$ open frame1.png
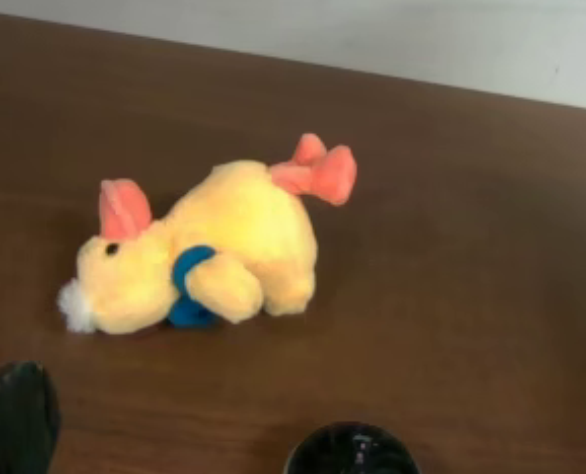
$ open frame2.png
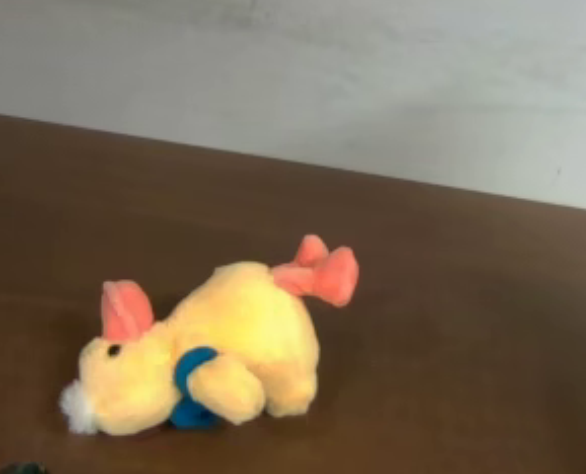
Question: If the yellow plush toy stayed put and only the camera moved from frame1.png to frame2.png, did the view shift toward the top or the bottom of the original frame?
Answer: the top

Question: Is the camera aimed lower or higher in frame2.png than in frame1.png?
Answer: higher

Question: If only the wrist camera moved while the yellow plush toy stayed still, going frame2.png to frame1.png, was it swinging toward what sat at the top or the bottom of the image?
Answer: the bottom

